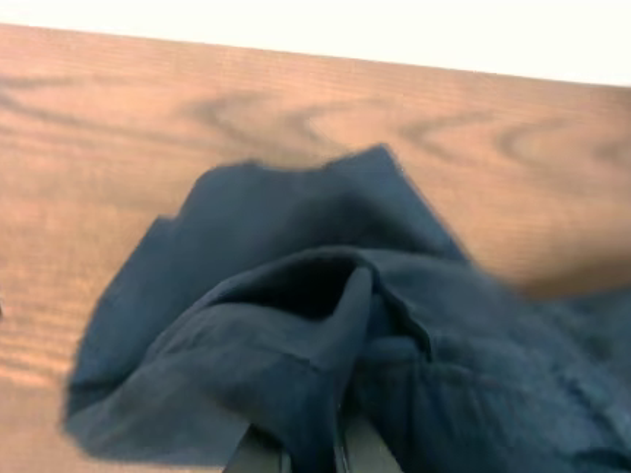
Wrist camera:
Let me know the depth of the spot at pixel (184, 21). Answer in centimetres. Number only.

46.8

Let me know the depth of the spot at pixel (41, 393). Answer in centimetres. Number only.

31.3

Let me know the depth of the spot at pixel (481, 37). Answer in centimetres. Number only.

47.9

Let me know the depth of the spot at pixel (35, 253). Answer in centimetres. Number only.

36.0

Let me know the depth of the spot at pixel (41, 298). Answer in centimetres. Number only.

34.4

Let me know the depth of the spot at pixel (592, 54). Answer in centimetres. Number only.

49.6

